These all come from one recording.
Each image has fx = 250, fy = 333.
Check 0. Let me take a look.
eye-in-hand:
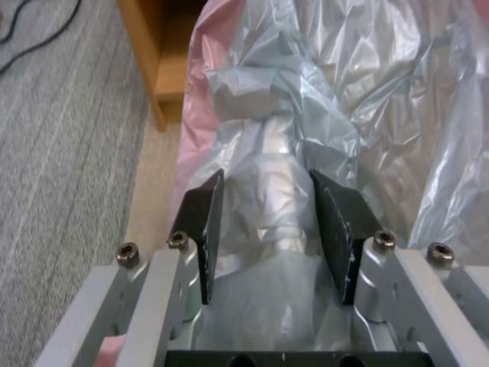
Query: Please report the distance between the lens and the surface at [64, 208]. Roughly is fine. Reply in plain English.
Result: From the viewpoint of this photo, the surface at [64, 208] is 42 cm away.
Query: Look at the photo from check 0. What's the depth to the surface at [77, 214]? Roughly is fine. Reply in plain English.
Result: The surface at [77, 214] has a depth from the camera of 41 cm.
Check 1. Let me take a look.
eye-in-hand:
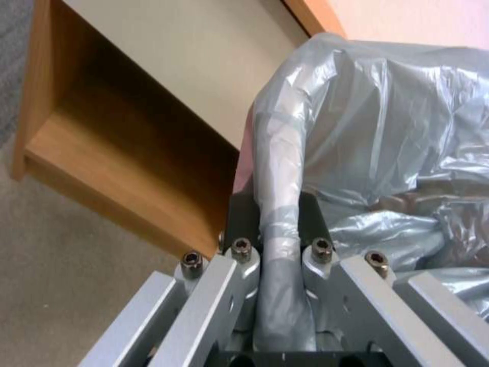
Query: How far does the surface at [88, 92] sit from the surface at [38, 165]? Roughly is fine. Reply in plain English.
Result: Between the surface at [38, 165] and the surface at [88, 92], the distance is 14 cm.
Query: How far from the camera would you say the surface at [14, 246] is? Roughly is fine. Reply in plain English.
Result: The distance from the camera to the surface at [14, 246] is 37 cm.
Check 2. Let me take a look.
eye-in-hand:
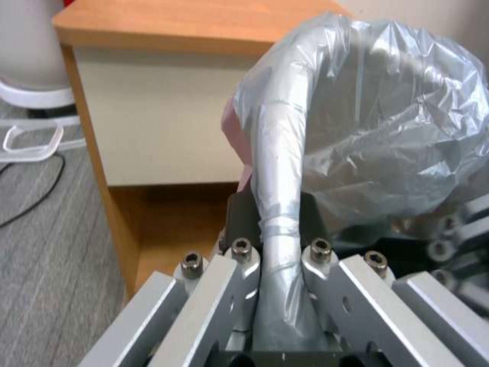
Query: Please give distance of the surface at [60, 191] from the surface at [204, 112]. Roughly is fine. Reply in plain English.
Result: The surface at [60, 191] and the surface at [204, 112] are 62 cm apart.
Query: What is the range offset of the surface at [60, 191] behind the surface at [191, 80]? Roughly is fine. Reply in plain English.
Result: The depth gap between the surface at [191, 80] and the farther surface at [60, 191] is 42 cm.
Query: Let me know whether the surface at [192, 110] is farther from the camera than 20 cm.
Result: Yes.
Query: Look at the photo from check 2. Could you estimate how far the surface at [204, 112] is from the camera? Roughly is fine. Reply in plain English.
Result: From where the picture was taken, the surface at [204, 112] is about 31 cm away.
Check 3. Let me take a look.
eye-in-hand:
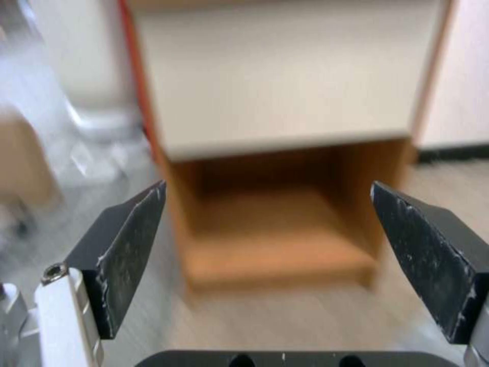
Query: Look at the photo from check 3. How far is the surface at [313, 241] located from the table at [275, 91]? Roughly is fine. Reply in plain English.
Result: The surface at [313, 241] and the table at [275, 91] are 29 cm apart.
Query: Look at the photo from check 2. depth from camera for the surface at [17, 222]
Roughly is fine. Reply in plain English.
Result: The camera is separated from the surface at [17, 222] by 63 cm.
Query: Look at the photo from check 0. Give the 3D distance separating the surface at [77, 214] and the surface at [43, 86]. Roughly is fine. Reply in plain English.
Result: The estimated distance from the surface at [43, 86] to the surface at [77, 214] is 29 cm.
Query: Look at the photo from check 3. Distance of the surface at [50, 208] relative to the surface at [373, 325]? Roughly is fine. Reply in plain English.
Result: Measured in 3D, the distance from the surface at [373, 325] to the surface at [50, 208] is 90 cm.
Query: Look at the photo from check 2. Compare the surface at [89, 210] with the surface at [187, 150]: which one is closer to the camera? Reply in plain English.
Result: Of the surface at [89, 210] and the surface at [187, 150], the shallower in depth is the surface at [187, 150].
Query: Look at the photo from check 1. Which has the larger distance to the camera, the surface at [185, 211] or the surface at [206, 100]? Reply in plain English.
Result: Between the surface at [185, 211] and the surface at [206, 100], the one lying at greater depth is the surface at [185, 211].
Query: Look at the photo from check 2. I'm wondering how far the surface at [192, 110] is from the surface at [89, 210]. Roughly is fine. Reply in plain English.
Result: Measured point to point, the surface at [89, 210] and the surface at [192, 110] are 53 cm apart.
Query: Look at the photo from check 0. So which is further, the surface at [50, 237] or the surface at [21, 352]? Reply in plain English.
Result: Of the surface at [50, 237] and the surface at [21, 352], the more distant from the viewpoint is the surface at [50, 237].
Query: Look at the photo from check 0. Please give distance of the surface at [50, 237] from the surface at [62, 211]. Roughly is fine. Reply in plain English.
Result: The direct distance between the surface at [50, 237] and the surface at [62, 211] works out to 4 cm.
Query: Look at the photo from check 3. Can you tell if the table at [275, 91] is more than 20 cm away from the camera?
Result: Yes.
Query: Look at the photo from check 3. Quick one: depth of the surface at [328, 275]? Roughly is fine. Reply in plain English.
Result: The z-distance from the camera to the surface at [328, 275] is 49 cm.
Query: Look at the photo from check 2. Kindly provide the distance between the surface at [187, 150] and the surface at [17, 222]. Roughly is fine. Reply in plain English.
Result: A string stretched from the surface at [187, 150] to the surface at [17, 222] would measure 59 cm.
